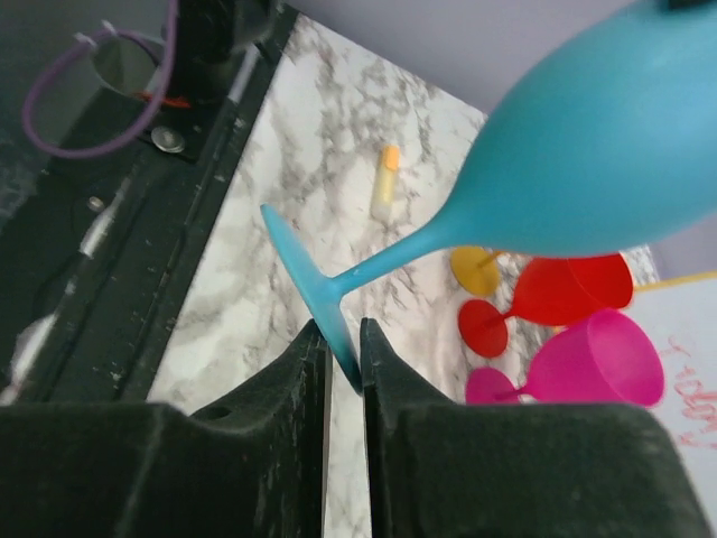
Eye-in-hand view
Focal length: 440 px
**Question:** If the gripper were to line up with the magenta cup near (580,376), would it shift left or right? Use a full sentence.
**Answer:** In the photo, the magenta cup near (580,376) is found to the right of the gripper.

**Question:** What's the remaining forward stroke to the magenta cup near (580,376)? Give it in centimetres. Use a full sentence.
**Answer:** Along the tool axis, the magenta cup near (580,376) sits beyond the tool tip by 7.8cm.

